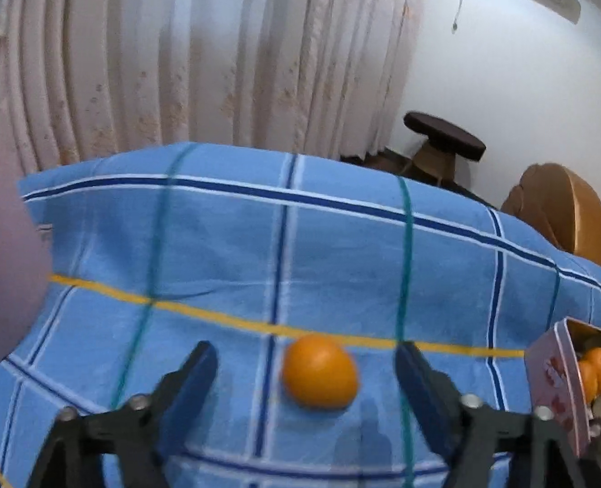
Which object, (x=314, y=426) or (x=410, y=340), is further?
(x=410, y=340)

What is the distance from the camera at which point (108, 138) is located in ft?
1.936

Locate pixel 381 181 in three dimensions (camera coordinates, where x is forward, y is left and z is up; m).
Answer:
(0.180, -0.055, 0.044)

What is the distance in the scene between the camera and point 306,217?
162 millimetres

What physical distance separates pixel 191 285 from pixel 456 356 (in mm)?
175

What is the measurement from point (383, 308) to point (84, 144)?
82.1cm

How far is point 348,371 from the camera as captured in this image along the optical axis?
0.117m

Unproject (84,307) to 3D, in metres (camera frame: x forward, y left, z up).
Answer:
(0.139, 0.144, -0.038)

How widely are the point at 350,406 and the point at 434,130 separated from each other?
1.791 metres

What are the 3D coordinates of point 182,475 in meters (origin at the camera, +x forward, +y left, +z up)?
(0.084, 0.055, -0.103)

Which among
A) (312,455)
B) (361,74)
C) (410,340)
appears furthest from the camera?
(361,74)

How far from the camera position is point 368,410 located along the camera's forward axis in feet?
0.404

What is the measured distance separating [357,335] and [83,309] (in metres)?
0.179

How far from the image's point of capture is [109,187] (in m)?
0.165

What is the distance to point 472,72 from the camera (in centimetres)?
154.3

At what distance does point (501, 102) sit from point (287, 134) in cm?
177.1

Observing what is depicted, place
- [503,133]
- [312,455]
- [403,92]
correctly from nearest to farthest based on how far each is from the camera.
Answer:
[312,455] < [503,133] < [403,92]

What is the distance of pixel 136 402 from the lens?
6.2cm

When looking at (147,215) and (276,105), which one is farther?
(276,105)

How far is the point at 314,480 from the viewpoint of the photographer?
0.093 m

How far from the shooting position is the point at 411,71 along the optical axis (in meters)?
1.822

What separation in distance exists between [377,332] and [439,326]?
44 mm

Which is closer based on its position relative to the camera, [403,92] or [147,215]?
[147,215]
